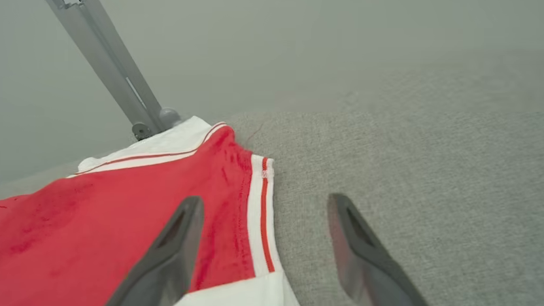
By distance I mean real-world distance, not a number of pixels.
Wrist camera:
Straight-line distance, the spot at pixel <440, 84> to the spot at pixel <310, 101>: 4.4 in.
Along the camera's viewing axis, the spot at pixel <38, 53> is 21.7 in out.
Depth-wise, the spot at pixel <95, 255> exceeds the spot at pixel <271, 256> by 1.5 in.
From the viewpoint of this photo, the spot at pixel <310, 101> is 12.6 in away.
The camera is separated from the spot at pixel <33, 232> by 9.7 in.
